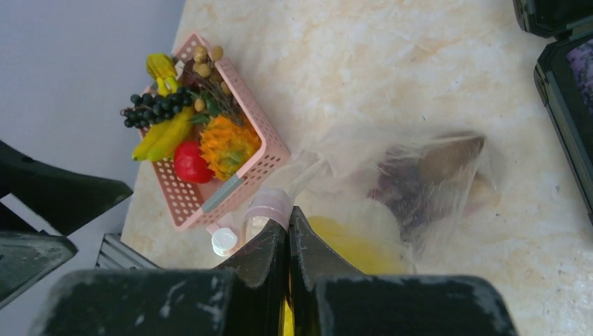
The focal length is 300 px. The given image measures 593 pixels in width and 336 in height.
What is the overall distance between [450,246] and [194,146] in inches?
15.67

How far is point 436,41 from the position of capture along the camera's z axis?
0.392 meters

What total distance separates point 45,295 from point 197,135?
19.43 inches

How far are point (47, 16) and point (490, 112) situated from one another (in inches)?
29.27

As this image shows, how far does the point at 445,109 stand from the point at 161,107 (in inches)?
17.49

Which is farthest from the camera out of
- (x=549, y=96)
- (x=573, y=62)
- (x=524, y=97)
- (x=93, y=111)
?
(x=93, y=111)

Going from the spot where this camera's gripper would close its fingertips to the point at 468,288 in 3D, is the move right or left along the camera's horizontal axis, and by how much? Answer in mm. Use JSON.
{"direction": "right", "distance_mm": 23}

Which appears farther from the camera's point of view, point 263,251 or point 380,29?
point 380,29

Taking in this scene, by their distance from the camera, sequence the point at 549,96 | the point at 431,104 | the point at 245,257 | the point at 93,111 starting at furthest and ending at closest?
the point at 93,111, the point at 431,104, the point at 549,96, the point at 245,257

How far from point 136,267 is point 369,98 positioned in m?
0.574

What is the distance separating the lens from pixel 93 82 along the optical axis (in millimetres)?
628

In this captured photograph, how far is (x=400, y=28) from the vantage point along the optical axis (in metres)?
0.420

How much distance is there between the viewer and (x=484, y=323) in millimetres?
30

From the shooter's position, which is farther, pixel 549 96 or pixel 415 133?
pixel 415 133

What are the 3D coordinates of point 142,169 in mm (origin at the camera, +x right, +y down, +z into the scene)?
(-350, -2, 683)

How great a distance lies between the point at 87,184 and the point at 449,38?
0.425 metres

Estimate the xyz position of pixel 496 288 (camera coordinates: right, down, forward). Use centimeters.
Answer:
(21.4, 12.6, 32.0)

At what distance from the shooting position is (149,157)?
49.1 centimetres

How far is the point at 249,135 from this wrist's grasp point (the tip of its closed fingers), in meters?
0.304

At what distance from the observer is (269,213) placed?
0.125 meters

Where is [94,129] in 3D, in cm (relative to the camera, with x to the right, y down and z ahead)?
(-43.8, -8.9, 64.9)

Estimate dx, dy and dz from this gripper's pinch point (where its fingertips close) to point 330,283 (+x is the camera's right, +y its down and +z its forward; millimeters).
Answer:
(8, -8, -116)

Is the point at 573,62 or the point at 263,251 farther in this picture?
the point at 573,62

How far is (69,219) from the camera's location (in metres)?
0.229

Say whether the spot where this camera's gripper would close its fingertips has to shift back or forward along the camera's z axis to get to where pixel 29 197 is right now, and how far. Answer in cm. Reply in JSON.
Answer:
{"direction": "forward", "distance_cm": 7.1}

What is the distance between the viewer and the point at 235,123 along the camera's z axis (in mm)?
441

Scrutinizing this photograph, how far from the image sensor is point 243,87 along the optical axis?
1.746ft
